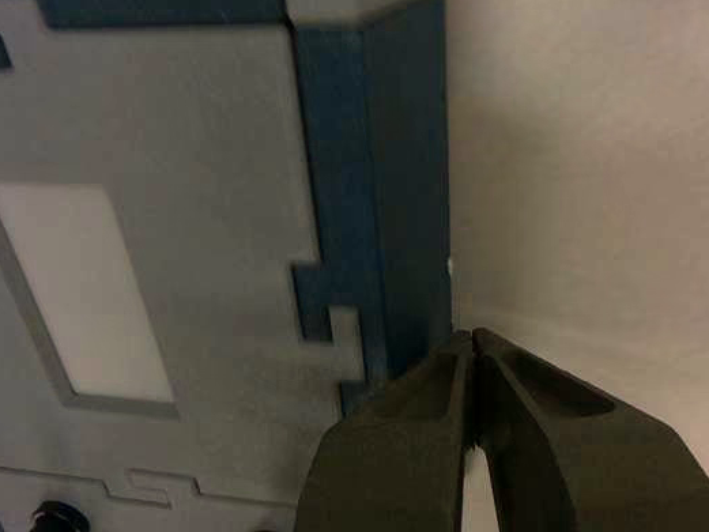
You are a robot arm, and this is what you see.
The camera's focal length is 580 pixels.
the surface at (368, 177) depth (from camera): 9 centimeters
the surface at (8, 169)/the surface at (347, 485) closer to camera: The surface at (347, 485)
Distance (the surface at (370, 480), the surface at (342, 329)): 4 centimeters
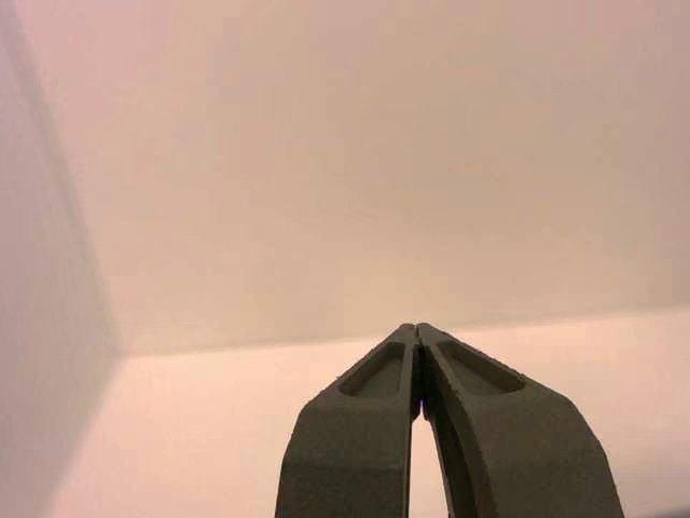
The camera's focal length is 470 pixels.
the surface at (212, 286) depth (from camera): 61 centimeters
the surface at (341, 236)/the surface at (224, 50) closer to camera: The surface at (224, 50)
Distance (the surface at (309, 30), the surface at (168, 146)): 19 centimeters
